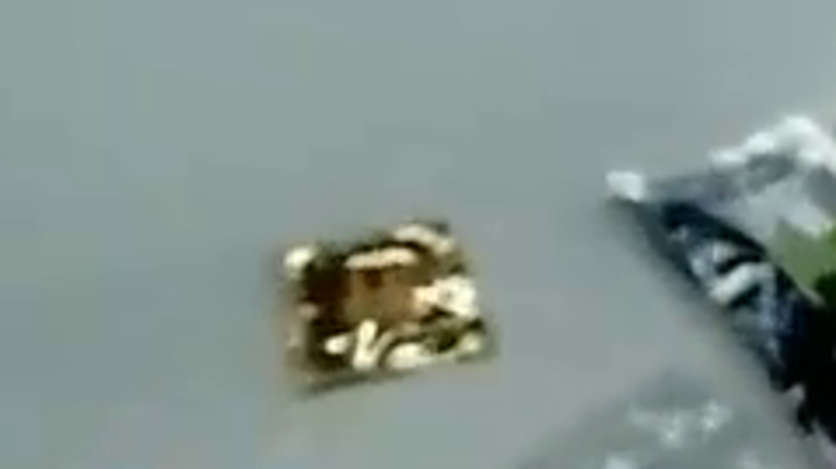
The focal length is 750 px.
To pick up the small gold foil packet, how wide is it across? (Unit: centimeters)
Answer: 6
I'd like the distance from the camera to the small gold foil packet. (Unit: centimeters)
Answer: 25
